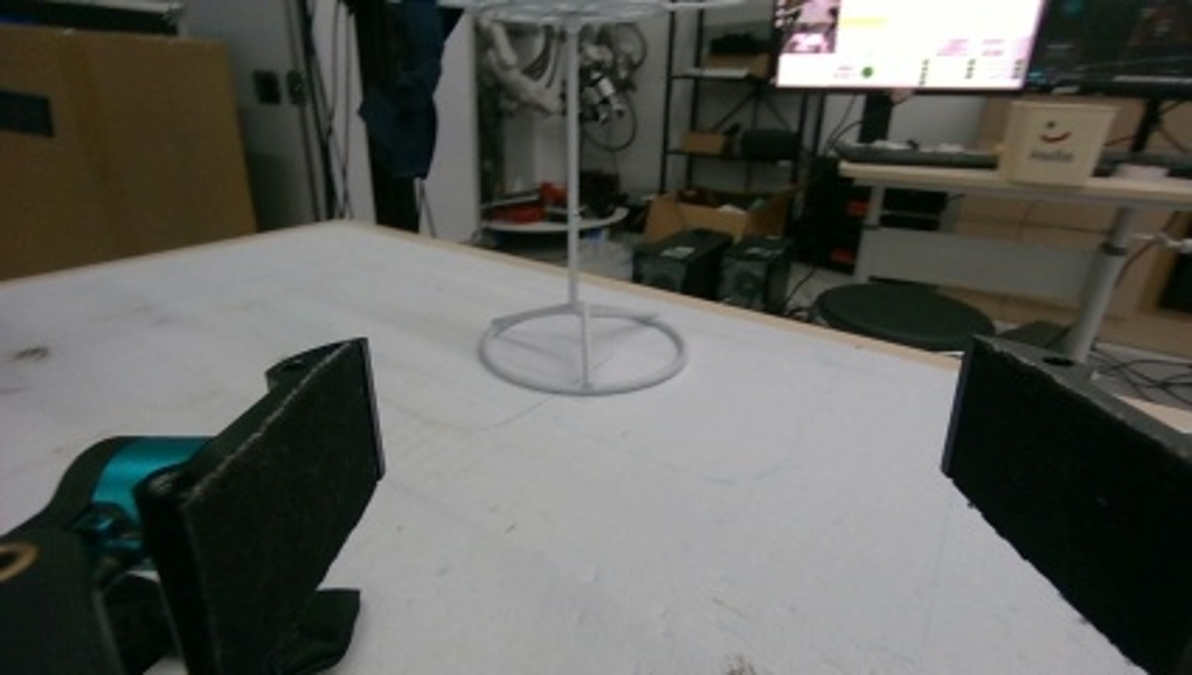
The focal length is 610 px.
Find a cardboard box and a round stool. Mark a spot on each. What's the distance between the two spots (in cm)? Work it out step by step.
Cardboard box: at (735, 215), depth ≈ 258.0 cm
Round stool: at (895, 313), depth ≈ 112.4 cm
Gap in the image plane ≈ 47.7 cm
Depth gap = 258.0 - 112.4 = 145.6 cm
Distance = √(gap in the image plane² + depth gap²) = √(47.7² + 145.6²) = 153.2 cm
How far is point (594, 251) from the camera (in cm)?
308.9
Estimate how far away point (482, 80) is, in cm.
291.7
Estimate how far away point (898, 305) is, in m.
1.164
